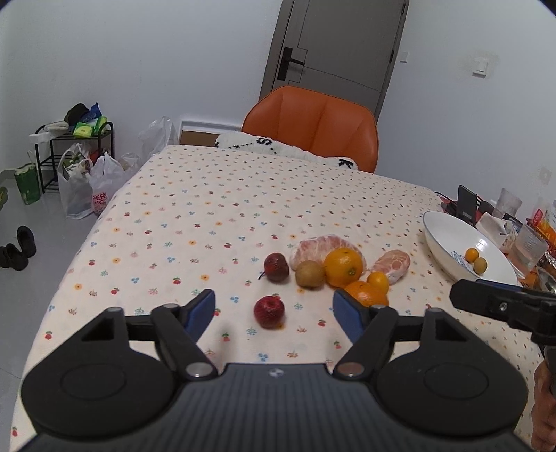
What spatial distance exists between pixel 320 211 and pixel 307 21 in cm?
160.7

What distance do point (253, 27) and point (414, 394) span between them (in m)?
1.815

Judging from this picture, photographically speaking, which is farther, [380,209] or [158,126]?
[158,126]

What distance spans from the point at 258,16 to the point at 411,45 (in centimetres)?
104.2

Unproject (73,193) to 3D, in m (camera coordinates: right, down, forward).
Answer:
(-1.221, -0.234, 1.194)

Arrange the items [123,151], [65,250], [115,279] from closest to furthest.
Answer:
[115,279] < [65,250] < [123,151]

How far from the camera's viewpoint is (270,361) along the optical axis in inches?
6.72

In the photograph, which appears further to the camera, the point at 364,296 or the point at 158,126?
the point at 158,126

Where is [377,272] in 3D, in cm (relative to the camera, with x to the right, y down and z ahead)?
(10.5, 4.1, 25.2)

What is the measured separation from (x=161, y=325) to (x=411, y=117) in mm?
1718

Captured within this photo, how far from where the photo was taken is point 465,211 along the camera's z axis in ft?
1.631

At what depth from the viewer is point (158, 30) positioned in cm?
114.5

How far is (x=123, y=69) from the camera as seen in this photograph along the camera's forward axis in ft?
4.076

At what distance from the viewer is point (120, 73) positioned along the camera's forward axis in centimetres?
125.3

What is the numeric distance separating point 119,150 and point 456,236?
197.0 centimetres

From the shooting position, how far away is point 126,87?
4.333 feet

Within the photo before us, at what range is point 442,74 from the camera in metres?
1.034

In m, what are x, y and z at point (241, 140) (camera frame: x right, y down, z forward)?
(-0.114, -0.300, 0.807)

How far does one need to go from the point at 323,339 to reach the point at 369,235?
0.203m

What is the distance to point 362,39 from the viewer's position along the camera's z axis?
135.3 centimetres

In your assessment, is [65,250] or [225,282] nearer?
[225,282]

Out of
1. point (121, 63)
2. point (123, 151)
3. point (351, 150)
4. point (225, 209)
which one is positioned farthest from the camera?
point (123, 151)

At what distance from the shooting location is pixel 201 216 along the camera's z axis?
30.1 cm
